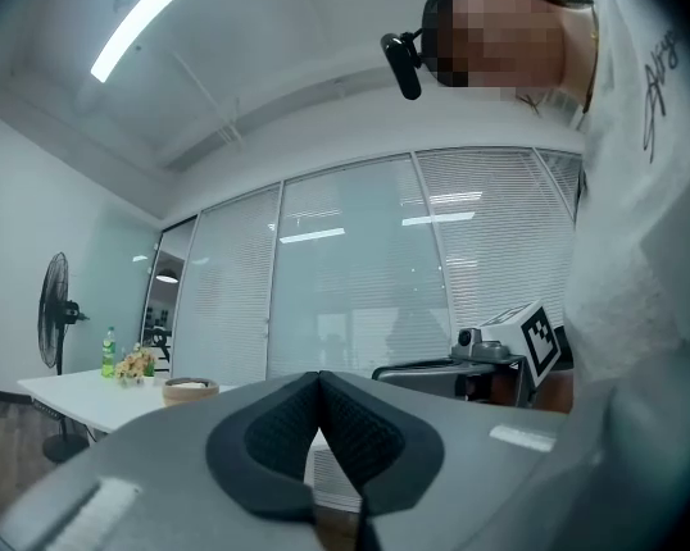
Question: Tell which is farther away: the surface at (458, 237) or the surface at (430, 377).
Answer: the surface at (458, 237)

Question: Tell which is farther away: the surface at (198, 140) or the surface at (343, 197).
Answer: the surface at (198, 140)

Question: Tell which is farther away: the surface at (377, 140) or the surface at (199, 227).
Answer: the surface at (199, 227)

Question: Say the depth of the surface at (499, 219). Report lengths in m.
Answer: 1.05 m

Question: Report the point-to-point distance between the surface at (377, 140) and the surface at (458, 237). Report lengths in m.
Answer: 1.05 m

